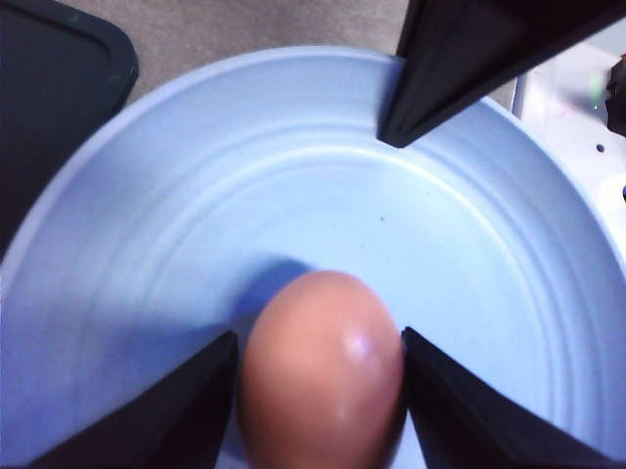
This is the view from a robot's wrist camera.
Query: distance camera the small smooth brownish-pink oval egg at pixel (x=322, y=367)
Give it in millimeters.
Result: Approx. 95 mm.
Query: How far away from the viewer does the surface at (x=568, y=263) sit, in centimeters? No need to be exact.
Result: Approx. 16 cm.
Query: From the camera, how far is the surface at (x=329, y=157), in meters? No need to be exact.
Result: Approx. 0.16 m.
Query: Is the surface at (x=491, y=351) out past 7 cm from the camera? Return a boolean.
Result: True
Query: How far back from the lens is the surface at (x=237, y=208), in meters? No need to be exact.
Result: Approx. 0.15 m.
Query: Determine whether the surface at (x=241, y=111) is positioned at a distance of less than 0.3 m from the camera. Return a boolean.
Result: True
